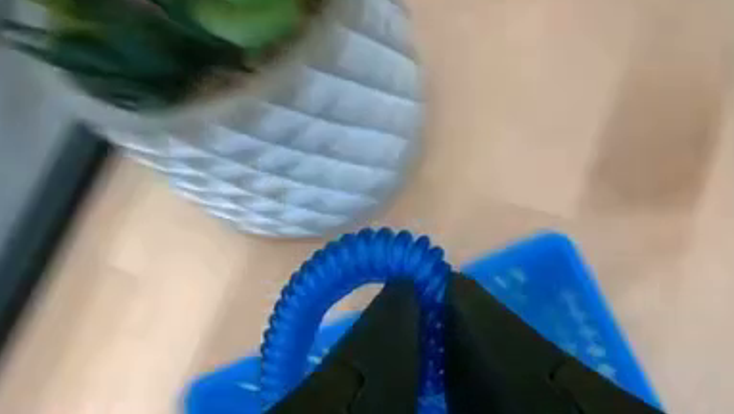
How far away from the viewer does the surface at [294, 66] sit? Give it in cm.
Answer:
about 18.7 centimeters
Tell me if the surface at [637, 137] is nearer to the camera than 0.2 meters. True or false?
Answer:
false
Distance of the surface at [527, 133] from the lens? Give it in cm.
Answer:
about 30.0 centimeters
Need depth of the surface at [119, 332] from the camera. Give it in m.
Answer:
about 0.304 meters
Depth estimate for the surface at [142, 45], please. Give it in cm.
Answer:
about 18.1 centimeters
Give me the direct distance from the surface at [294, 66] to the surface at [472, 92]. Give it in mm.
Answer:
about 148 millimeters
